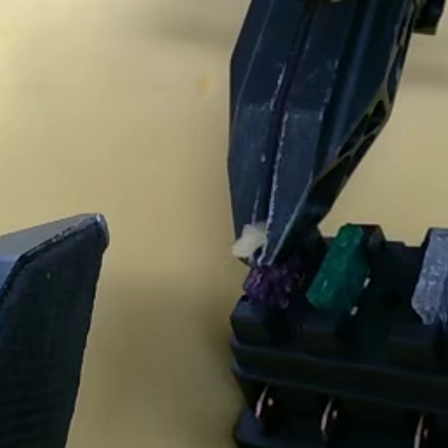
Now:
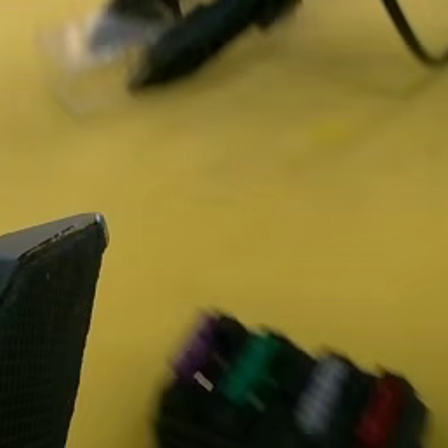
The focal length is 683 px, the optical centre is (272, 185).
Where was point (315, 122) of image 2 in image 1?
out of view
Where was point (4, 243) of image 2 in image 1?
on the gripper
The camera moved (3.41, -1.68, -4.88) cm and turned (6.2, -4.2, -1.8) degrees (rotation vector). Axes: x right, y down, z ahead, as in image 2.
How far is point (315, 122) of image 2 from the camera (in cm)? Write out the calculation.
In image 1: out of view, so can't triangulate
Estimated depth ~ 31.0 cm
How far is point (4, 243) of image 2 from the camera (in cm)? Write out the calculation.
In image 1: it moves with the camera, so can't triangulate
Estimated depth ~ 8.2 cm
